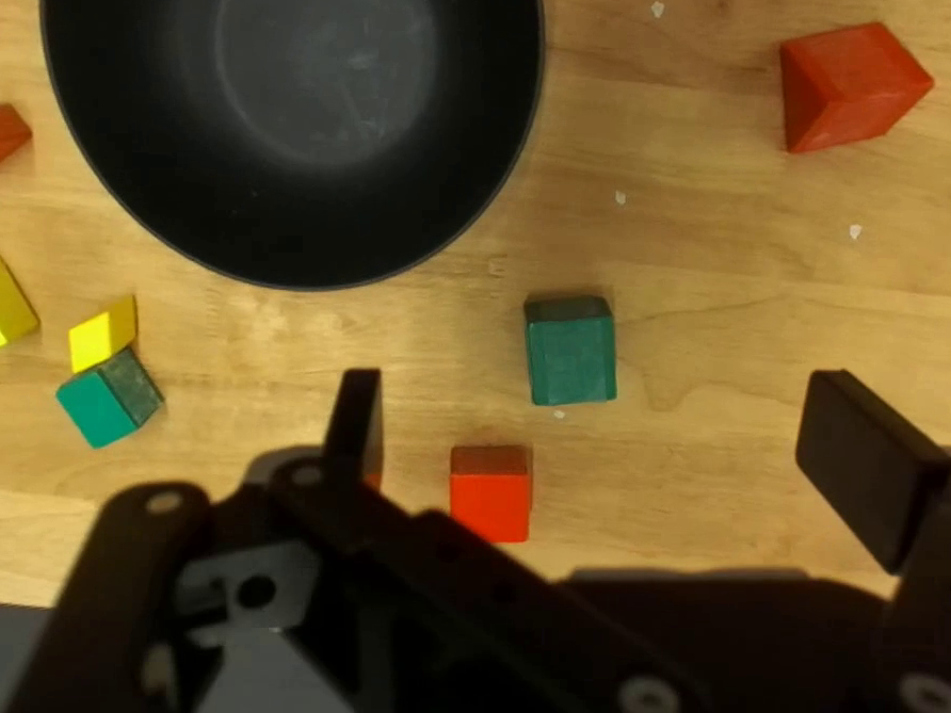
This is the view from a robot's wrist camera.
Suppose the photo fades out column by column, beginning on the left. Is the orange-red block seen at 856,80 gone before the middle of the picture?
No

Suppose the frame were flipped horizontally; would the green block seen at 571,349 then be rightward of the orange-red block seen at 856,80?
Yes

